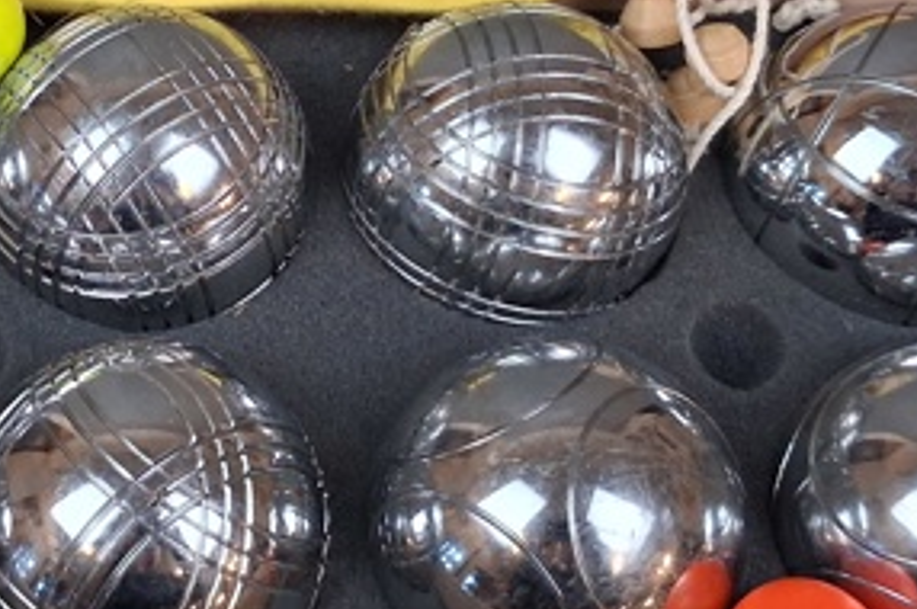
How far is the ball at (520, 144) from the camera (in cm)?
43.5
